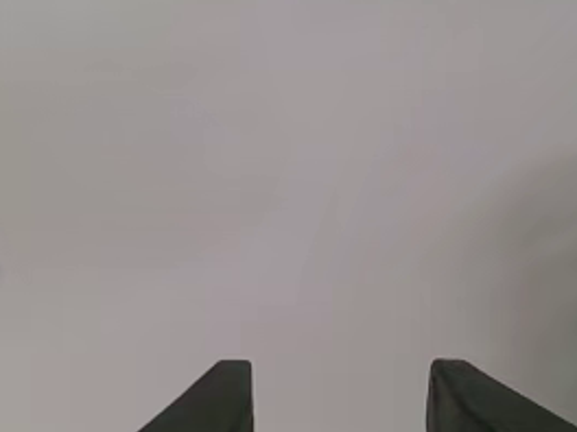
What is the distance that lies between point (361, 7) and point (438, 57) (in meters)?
0.029

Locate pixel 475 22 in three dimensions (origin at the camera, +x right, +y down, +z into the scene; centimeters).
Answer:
(5.8, -6.0, 27.4)

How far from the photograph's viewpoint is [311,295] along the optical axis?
0.263m

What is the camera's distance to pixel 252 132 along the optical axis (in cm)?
26.9

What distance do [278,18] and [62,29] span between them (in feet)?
0.226

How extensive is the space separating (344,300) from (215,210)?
0.048 meters

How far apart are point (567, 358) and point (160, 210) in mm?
132

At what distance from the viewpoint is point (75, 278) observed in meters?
0.263

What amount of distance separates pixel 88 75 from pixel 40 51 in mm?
18

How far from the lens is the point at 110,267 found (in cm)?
26.4

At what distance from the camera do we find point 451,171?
268mm

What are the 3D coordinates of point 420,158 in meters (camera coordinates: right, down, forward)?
(0.041, -0.018, 0.269)

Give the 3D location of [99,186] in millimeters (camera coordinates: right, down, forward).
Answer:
(-59, -9, 267)

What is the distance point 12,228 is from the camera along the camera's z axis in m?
0.266

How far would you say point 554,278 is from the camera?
0.867ft

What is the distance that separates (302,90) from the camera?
271 mm

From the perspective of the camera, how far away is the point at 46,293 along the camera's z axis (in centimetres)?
26.3

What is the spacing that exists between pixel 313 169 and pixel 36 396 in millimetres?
110
